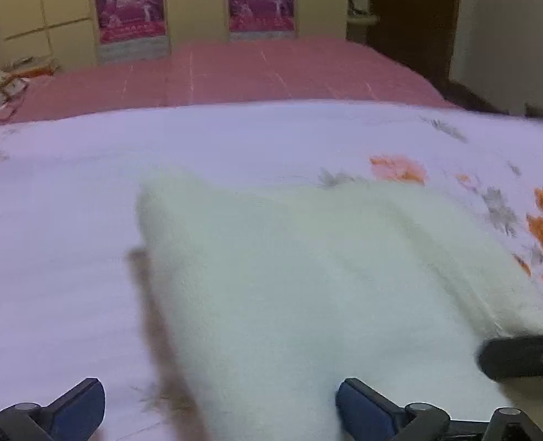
Please tell me whether the pink bedspread at (248, 72) or point (390, 3) is farther from the camera.
(1) the pink bedspread at (248, 72)
(2) point (390, 3)
-> 2
Which one is more distant from the lens: point (499, 105) or point (125, 167)?
(1) point (499, 105)
(2) point (125, 167)
-> 1
Estimate the distance from the camera to point (514, 94).
(1) 2.6 meters
(2) 1.5 meters
-> 1
Distance of point (134, 57) from the lens?
(1) 0.5 meters
(2) 2.2 meters
(3) 4.6 meters
(4) 1.0 meters
-> 2
how far away is point (276, 49) from the camera in this shot
(1) 7.7 meters
(2) 1.8 meters
(3) 4.7 meters
(4) 2.9 meters
-> 2
What depth would a depth sensor at the camera report for point (527, 84)?
(1) 3.9 meters
(2) 6.2 meters
(3) 2.4 meters
-> 3
